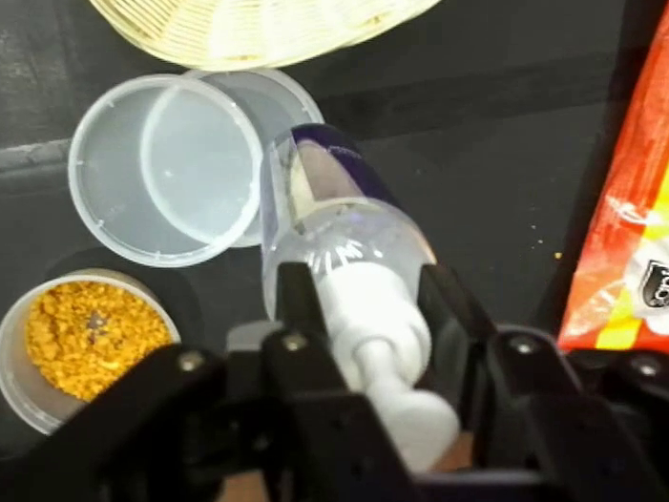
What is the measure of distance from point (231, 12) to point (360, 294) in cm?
27.6

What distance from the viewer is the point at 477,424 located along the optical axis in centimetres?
14.0

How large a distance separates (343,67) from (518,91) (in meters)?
0.112

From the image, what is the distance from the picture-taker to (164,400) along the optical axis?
0.345 feet

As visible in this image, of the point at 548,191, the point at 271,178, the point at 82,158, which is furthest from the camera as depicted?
the point at 548,191

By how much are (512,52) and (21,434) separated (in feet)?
1.355

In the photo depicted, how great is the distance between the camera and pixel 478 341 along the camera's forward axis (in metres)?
0.139

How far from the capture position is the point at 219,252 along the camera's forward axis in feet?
1.477

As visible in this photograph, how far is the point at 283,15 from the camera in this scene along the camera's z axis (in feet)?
1.257

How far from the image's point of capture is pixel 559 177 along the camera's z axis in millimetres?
476

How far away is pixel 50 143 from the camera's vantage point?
1.336 ft

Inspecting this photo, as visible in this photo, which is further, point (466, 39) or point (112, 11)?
point (466, 39)

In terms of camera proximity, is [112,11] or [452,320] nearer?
[452,320]

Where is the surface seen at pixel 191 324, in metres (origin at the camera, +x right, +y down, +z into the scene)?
(-0.097, 0.050, 0.466)

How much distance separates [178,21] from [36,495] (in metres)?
0.328

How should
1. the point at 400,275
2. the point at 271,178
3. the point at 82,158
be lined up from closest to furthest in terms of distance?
the point at 400,275, the point at 271,178, the point at 82,158

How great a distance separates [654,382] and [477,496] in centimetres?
4.4

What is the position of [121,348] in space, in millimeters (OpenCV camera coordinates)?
(-139, 64, 447)

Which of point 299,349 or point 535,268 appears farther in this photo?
point 535,268

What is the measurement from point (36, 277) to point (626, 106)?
1.283 ft

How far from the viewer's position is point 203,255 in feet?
1.402

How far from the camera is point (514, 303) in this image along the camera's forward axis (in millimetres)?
503

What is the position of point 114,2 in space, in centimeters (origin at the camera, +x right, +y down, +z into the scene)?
(-11.3, -12.8, 34.7)
